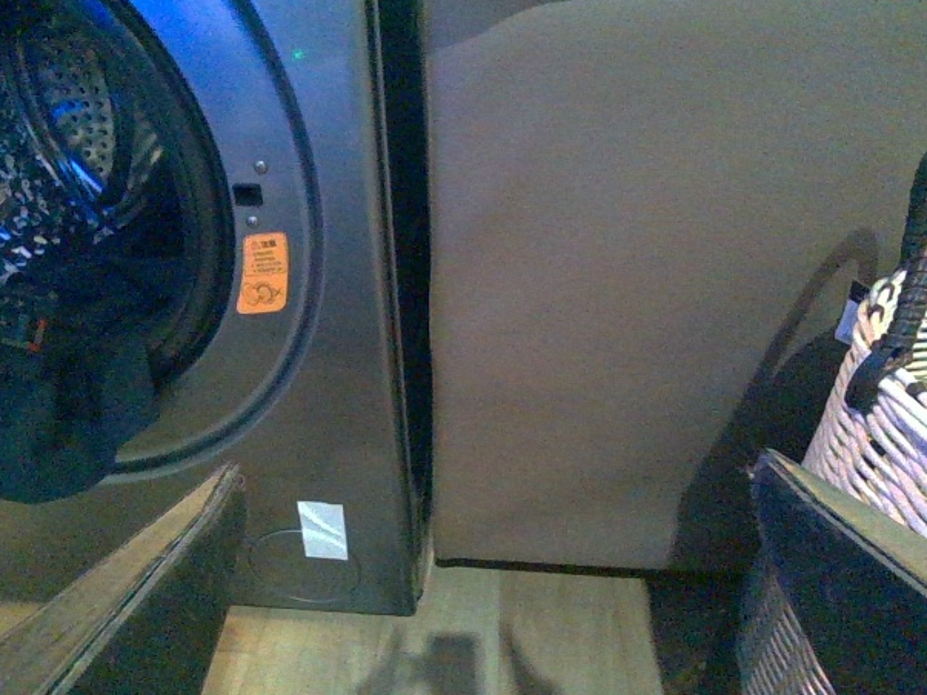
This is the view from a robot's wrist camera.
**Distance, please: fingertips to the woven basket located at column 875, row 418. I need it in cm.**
The gap from the gripper tips to the woven basket located at column 875, row 418 is around 29.4 cm.

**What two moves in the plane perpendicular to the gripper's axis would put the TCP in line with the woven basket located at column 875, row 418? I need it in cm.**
The in-plane displacement from the gripper axis to the woven basket located at column 875, row 418 amounts to 21.1 cm right and 11.9 cm down.

